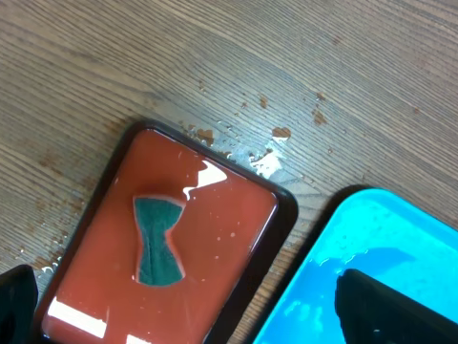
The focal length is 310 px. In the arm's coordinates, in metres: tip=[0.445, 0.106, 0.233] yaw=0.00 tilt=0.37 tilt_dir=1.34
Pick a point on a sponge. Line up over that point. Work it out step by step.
Sponge: at (159, 209)
Going straight down, the gripper lands at: (167, 184)
Gap right in the image ≈ -0.008 m
Gap up in the image ≈ -0.021 m
Image right, in the arm's axes = (cos(yaw), sin(yaw)) = (cos(0.00), sin(0.00)) = (1.000, 0.000)
Image up, in the arm's axes = (-sin(yaw), cos(yaw)) = (0.000, 1.000)
Move = gap right × image right + gap up × image up = -0.008 × (1.000, 0.000) + (-0.021) × (0.000, 1.000) = (-0.008, -0.021) m
Target = tip + move = (0.445, 0.106) + (-0.008, -0.021) = (0.437, 0.085) m
Length of the move = √((-0.008)² + (-0.021)²) = 0.022 m
Already lined up (within 0.02 m)? 0.022 ≥ 0.02, so no
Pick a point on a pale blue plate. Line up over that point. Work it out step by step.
Pale blue plate: at (382, 239)
Going straight down, the gripper lands at: (167, 184)
Gap right in the image ≈ 0.247 m
Gap up in the image ≈ -0.065 m
Image right, in the arm's axes = (cos(yaw), sin(yaw)) = (cos(0.00), sin(0.00)) = (1.000, 0.000)
Image up, in the arm's axes = (-sin(yaw), cos(yaw)) = (0.000, 1.000)
Move = gap right × image right + gap up × image up = 0.247 × (1.000, 0.000) + (-0.065) × (0.000, 1.000) = (0.247, -0.065) m
Target = tip + move = (0.445, 0.106) + (0.247, -0.065) = (0.692, 0.041) m
Length of the move = √(0.247² + (-0.065)²) = 0.255 m
Already lined up (within 0.02 m)? 0.255 ≥ 0.02, so no
